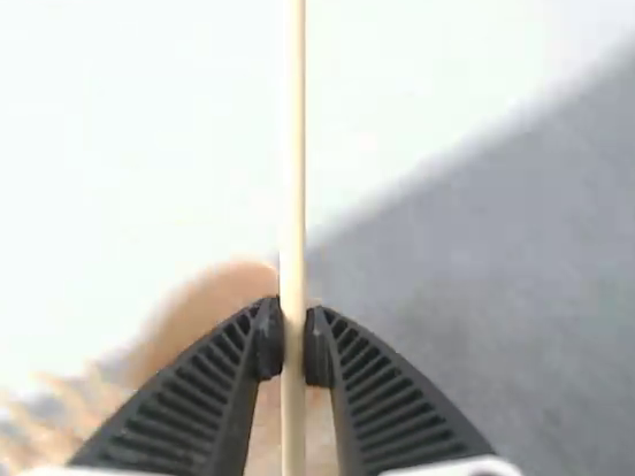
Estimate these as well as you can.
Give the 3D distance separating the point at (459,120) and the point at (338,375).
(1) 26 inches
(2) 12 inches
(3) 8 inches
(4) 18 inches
4

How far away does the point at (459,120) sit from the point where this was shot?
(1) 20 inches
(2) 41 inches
1

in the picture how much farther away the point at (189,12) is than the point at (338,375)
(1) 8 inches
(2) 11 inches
2

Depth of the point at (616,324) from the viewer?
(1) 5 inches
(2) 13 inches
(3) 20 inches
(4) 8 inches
2

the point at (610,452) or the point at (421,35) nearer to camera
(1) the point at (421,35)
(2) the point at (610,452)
2

